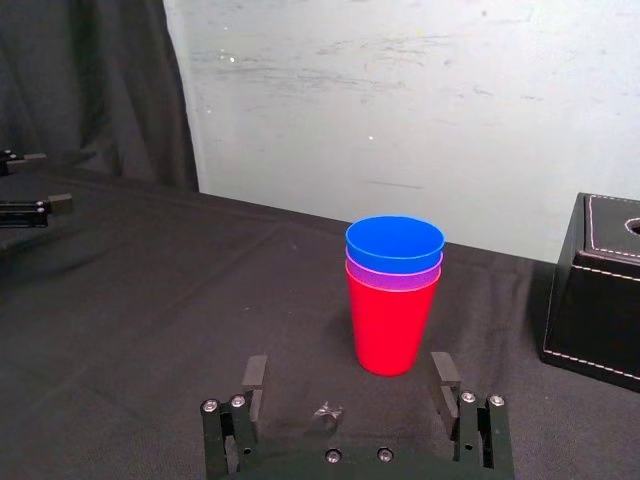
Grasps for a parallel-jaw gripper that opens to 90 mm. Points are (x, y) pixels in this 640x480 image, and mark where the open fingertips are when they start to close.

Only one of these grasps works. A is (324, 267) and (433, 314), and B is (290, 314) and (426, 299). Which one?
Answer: A

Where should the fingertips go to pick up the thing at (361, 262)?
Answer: [[330, 267], [455, 278]]

